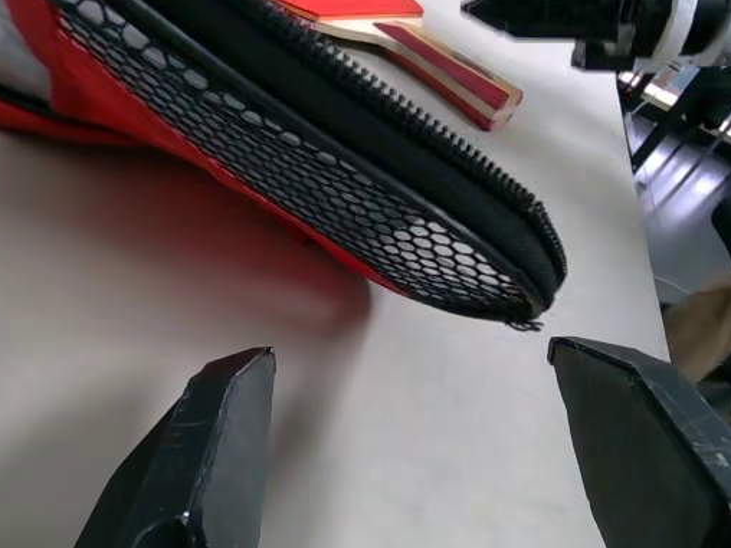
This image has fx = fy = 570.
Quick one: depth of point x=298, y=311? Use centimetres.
16.6 cm or so.
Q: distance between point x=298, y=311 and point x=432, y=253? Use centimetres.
My estimate is 7.6 cm.
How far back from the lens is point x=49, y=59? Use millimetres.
120 mm from the camera.
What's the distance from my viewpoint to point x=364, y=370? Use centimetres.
Depth: 16.0 cm.
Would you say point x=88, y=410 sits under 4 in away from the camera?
no
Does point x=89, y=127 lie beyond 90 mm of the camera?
yes
